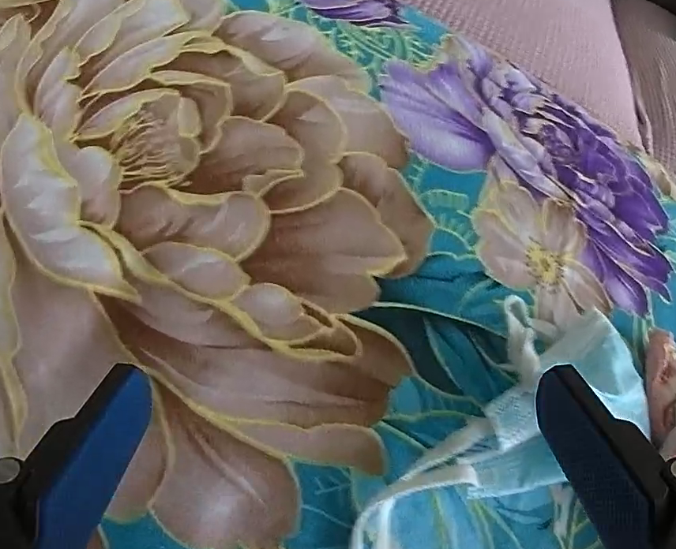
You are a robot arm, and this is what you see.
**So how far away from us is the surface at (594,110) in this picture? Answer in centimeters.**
It's roughly 33.0 cm from the lens.

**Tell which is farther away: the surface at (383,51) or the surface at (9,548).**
The surface at (383,51) lies farther out.

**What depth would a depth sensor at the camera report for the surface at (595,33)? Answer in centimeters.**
It's about 39.6 cm away.

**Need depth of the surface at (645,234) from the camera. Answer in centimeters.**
It's roughly 24.9 cm from the lens.

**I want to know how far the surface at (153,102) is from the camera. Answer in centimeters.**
It's roughly 19.6 cm from the lens.

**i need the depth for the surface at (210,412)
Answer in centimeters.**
14.9 cm.

